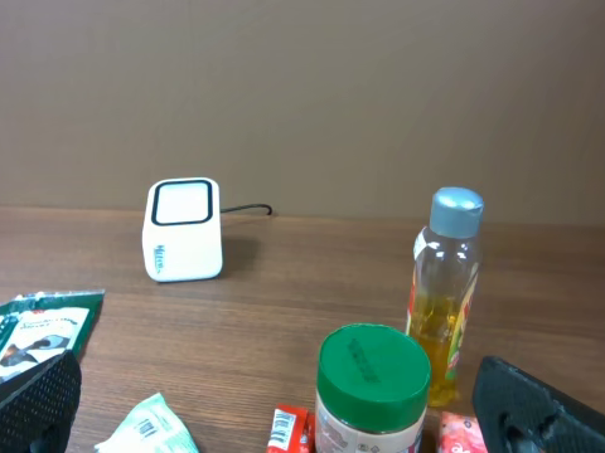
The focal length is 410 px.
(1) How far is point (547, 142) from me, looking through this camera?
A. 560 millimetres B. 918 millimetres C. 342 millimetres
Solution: A. 560 millimetres
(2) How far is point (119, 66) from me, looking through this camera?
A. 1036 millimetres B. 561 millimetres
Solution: B. 561 millimetres
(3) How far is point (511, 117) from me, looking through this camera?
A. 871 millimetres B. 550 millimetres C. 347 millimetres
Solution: B. 550 millimetres
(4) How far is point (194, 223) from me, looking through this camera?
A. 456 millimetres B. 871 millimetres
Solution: A. 456 millimetres
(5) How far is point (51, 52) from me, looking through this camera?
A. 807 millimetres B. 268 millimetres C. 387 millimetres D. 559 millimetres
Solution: D. 559 millimetres
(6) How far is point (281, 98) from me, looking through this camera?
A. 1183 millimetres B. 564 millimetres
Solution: B. 564 millimetres
